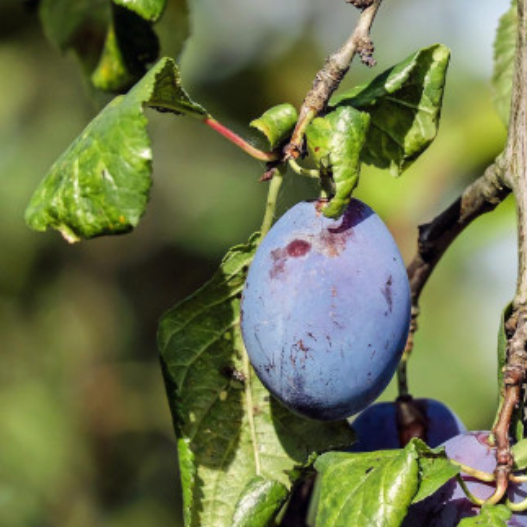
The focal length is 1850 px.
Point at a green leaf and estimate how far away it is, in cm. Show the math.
Location: (108, 163)
Edge pixels: (59, 230), (177, 69)
Size in pixels = sqrt((177 - 59)**2 + (230 - 69)**2) = 200 px
Real size ~ 3.9 cm
Distance from the camera = focal length * real size / size in pixels = 1850 * 3.9 / 200 = 36.1 cm
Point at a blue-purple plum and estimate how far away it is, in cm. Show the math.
Location: (327, 310)
Edge pixels: (320, 418), (323, 201)
Size in pixels = sqrt((323 - 320)**2 + (418 - 201)**2) = 217 px
Real size ~ 4.4 cm
Distance from the camera = focal length * real size / size in pixels = 1850 * 4.4 / 217 = 37.5 cm
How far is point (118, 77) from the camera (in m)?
0.49
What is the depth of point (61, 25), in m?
0.51
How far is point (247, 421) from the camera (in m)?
0.41
